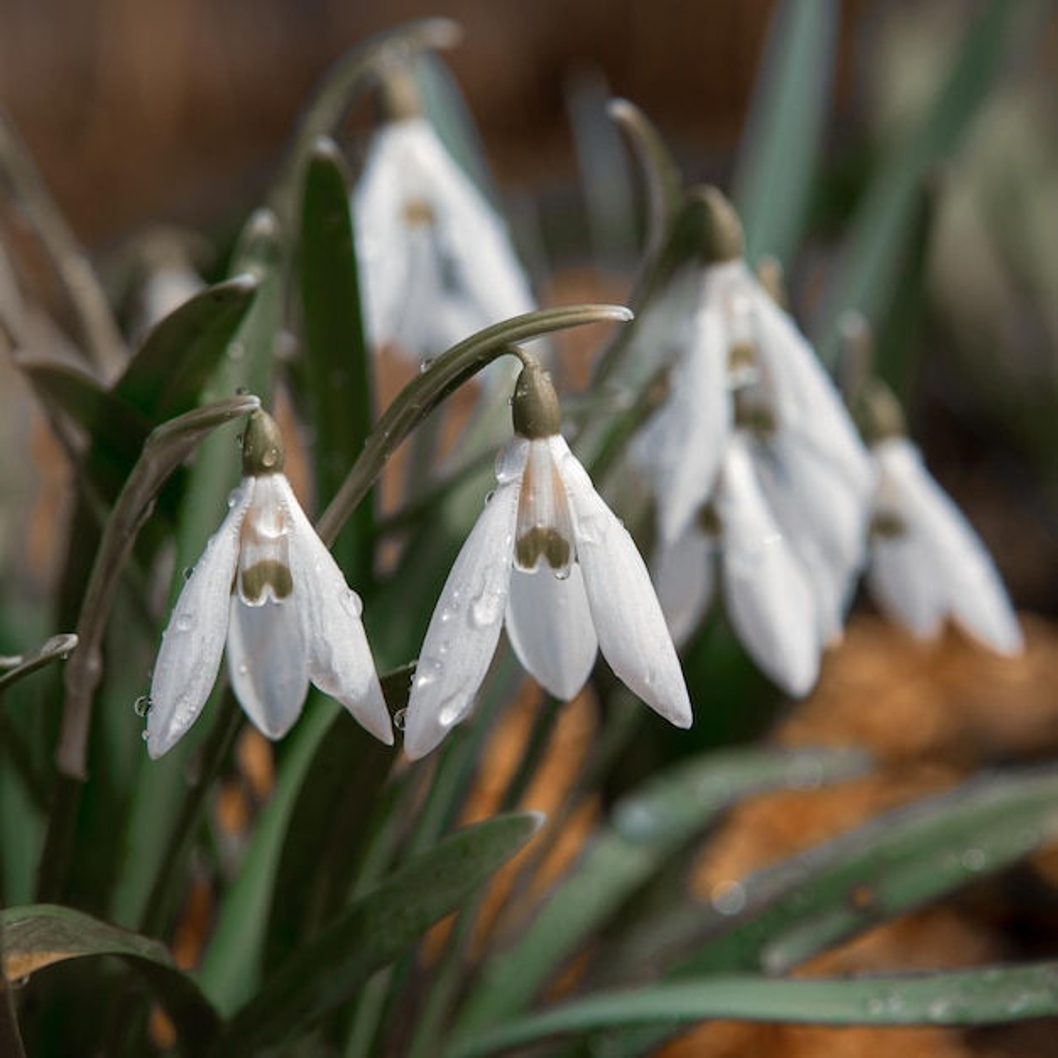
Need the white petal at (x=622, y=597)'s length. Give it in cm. around 2.3 cm
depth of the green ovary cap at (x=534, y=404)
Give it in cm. around 15.7 cm
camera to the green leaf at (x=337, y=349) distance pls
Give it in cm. around 19.2 cm
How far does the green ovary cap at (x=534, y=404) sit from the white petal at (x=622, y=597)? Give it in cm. around 1.6 cm
